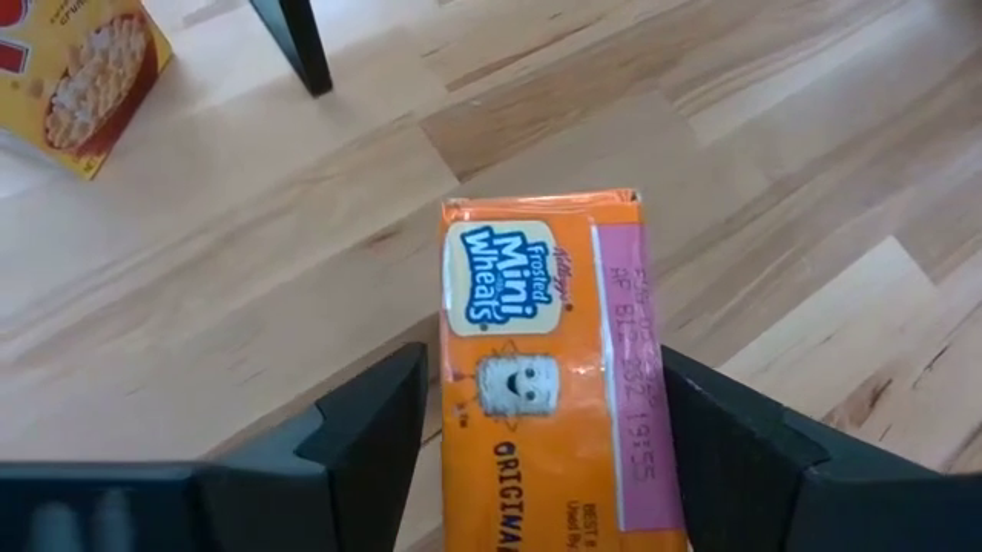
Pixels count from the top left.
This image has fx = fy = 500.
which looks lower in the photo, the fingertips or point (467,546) Point (467,546) is lower in the photo.
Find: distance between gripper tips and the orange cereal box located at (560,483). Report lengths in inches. The orange cereal box located at (560,483) is 1.2 in away.
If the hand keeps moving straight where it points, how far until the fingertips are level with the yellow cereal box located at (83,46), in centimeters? Approximately 10.5 cm.
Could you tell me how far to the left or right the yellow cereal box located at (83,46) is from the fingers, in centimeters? Around 16.3 cm left.
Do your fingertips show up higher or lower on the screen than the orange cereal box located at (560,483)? The fingertips are higher in the picture.
